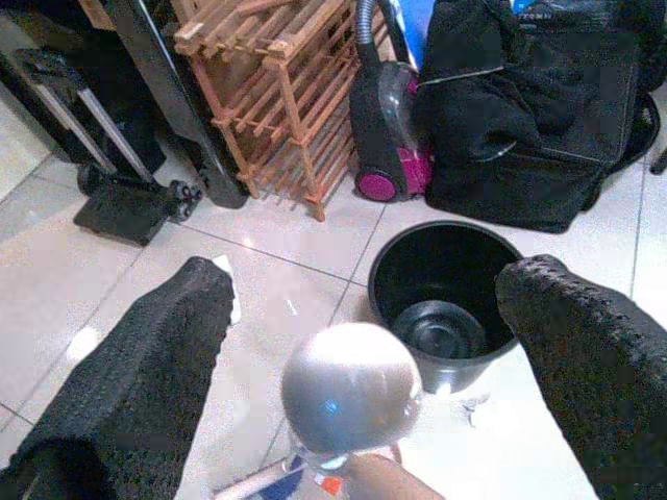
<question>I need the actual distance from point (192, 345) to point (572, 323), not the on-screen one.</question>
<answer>71 millimetres</answer>
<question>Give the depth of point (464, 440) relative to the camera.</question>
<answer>757 millimetres</answer>
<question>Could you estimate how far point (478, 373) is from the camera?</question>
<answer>716 millimetres</answer>
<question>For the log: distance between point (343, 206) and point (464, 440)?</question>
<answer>593 millimetres</answer>
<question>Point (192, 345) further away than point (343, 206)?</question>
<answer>no</answer>
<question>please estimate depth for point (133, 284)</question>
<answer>1059 millimetres</answer>
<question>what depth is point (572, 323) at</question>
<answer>78 millimetres</answer>
